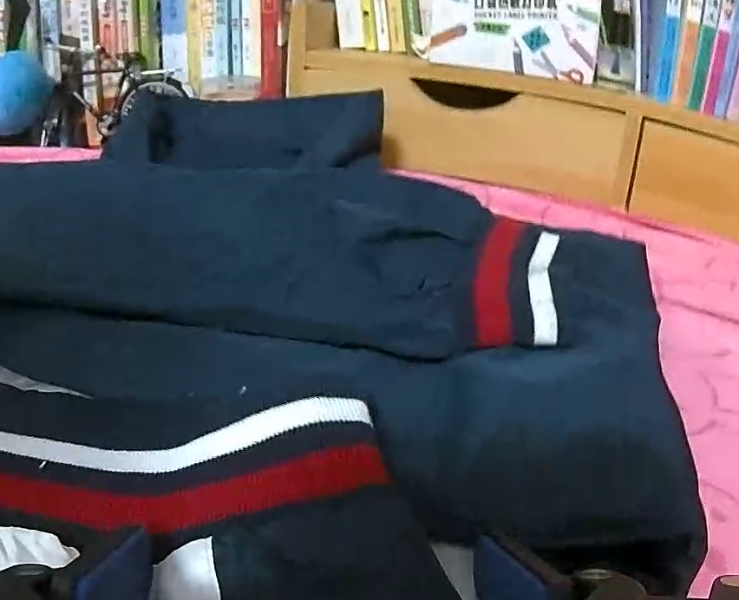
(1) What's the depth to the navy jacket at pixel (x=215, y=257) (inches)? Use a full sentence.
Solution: The navy jacket at pixel (x=215, y=257) has a depth from the camera of 9.9 inches.
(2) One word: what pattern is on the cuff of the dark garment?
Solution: Stripes
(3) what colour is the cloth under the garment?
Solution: The cloth is pink.
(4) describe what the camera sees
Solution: A dark navy garment with red and white bands lies on a pink cloth, with wooden drawers and a row of books behind it.
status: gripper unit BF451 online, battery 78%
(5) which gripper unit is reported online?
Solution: Unit BF451
